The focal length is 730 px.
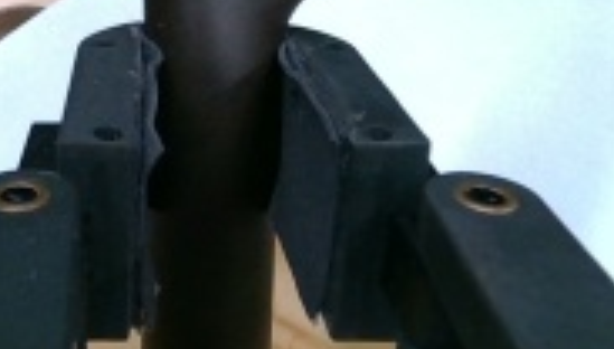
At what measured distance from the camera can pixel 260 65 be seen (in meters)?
0.101

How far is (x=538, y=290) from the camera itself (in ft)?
0.222

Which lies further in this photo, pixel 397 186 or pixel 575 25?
pixel 575 25

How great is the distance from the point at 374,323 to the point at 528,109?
23.1 cm

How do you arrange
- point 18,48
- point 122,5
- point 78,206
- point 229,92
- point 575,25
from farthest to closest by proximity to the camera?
point 575,25, point 122,5, point 18,48, point 229,92, point 78,206

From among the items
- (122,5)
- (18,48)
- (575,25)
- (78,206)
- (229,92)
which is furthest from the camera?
(575,25)

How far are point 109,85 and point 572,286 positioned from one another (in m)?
0.054

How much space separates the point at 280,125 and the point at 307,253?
0.021 meters

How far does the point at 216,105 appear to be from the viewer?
3.96 inches

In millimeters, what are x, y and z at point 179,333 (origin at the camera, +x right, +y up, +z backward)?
(-19, -23, -108)

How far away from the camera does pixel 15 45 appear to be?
0.274 m

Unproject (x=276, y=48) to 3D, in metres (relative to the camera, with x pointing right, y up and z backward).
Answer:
(-0.004, 0.018, -0.102)

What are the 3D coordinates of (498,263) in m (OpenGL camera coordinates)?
(0.016, -0.008, -0.070)

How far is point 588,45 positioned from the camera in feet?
1.112

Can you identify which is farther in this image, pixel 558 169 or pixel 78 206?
pixel 558 169

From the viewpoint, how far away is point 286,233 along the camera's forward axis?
102mm

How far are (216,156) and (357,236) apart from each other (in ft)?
0.086

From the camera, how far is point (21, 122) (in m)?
0.251

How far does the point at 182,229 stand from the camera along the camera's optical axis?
10.4cm

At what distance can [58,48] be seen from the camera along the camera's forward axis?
0.278 m

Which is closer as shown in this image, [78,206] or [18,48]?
[78,206]

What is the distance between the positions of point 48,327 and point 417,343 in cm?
4.1
